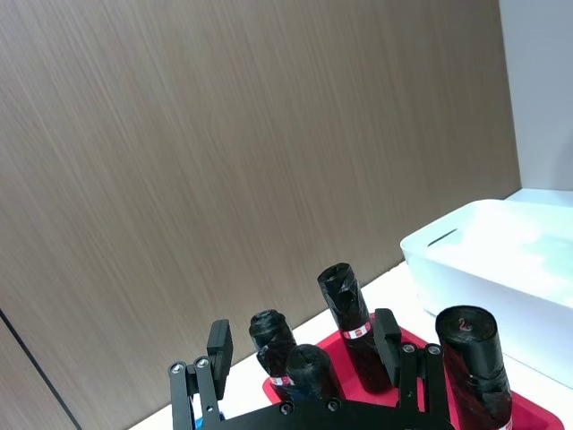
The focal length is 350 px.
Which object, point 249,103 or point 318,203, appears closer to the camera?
point 249,103

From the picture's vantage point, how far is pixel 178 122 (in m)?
0.493

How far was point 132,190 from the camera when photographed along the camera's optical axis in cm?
47.8

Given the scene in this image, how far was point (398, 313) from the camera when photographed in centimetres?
56.7

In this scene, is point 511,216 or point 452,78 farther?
point 452,78

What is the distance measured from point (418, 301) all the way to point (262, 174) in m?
0.329

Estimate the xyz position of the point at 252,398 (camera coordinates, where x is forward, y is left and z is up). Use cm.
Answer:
(50.0, 5.0, -26.8)

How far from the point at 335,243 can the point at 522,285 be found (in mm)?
298

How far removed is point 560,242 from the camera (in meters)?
0.500

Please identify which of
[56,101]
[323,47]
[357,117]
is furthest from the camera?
[357,117]

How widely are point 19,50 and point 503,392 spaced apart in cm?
59.4

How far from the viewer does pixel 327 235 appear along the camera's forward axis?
624mm

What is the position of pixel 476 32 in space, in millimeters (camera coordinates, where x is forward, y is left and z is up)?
(709, -383, 361)

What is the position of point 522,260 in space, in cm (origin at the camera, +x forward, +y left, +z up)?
(56.1, -37.6, -8.0)

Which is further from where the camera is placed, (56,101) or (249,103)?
(249,103)

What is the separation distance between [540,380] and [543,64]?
61.2cm

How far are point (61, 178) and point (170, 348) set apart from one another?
0.928 ft

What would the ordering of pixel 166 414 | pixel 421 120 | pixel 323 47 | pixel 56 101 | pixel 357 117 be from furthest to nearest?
1. pixel 421 120
2. pixel 357 117
3. pixel 323 47
4. pixel 166 414
5. pixel 56 101

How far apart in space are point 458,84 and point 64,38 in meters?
0.682

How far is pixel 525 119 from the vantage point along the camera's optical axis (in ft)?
2.514

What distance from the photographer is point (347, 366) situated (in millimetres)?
459

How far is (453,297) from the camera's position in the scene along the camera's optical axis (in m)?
0.466

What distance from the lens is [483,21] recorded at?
2.337 feet
